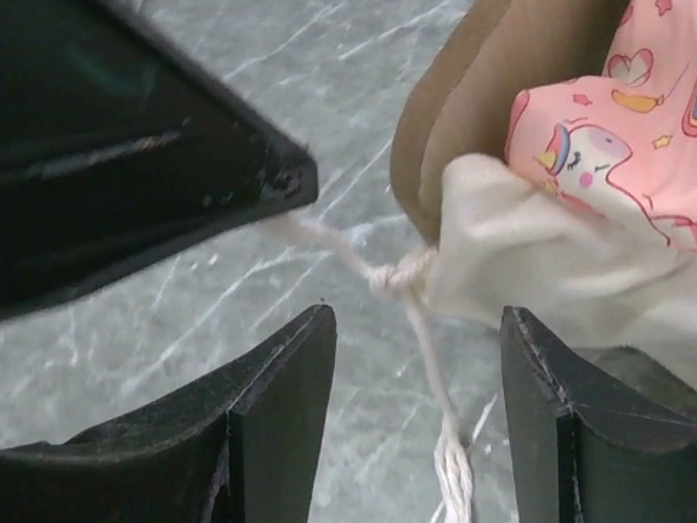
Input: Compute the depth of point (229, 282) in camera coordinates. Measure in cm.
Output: Roughly 38 cm.
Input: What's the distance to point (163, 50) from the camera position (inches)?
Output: Around 5 in.
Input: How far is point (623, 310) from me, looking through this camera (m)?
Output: It's 0.17 m away.
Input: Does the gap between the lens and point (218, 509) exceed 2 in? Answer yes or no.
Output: Yes
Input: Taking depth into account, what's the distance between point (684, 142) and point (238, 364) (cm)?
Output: Estimated: 13 cm.
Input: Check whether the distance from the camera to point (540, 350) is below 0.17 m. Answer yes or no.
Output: Yes
